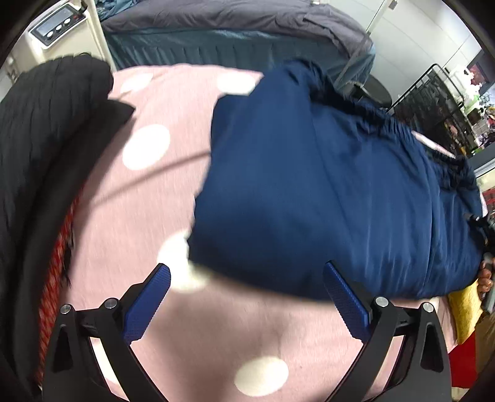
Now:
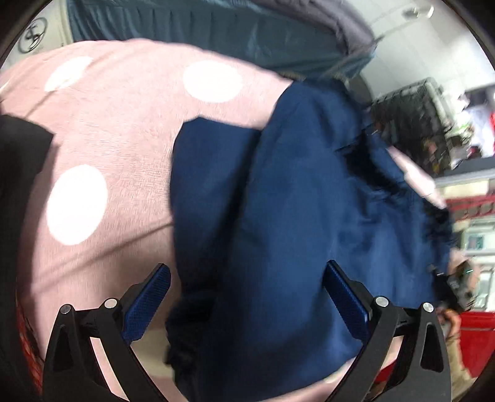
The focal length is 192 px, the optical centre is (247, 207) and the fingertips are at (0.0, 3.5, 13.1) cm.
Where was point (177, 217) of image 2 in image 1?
[212, 150]
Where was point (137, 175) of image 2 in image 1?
[189, 128]
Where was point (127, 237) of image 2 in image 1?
[180, 160]
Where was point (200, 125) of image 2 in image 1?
[227, 98]
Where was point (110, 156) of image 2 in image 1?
[171, 119]
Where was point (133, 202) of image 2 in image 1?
[186, 141]
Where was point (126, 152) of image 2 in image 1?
[182, 117]
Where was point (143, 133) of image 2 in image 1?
[193, 108]
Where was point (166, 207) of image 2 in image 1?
[208, 143]
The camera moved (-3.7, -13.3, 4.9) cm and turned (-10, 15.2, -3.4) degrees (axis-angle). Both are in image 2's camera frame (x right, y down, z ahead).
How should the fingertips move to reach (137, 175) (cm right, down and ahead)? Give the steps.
Match in image 1: (189, 128)
Lens distortion: too large to triangulate
Depth ≈ 15.0 cm
Right of the camera ≈ -9.9 cm
Down from the camera ≈ -2.9 cm
From the fingertips = (right, down, depth) - fingertips = (-9.9, -2.9, 15.0) - (0.0, 3.5, 13.1) = (-9.9, -6.4, 1.9) cm
Between the fingers? no
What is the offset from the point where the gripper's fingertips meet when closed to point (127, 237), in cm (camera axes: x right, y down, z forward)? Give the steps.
Match in image 1: (180, 160)
Lens distortion: too large to triangulate
Depth ≈ 14.2 cm
Right of the camera ≈ -10.5 cm
Down from the camera ≈ 2.6 cm
From the fingertips = (right, down, depth) - fingertips = (-10.5, 2.6, 14.2) - (0.0, 3.5, 13.1) = (-10.5, -0.9, 1.1) cm
Between the fingers? no
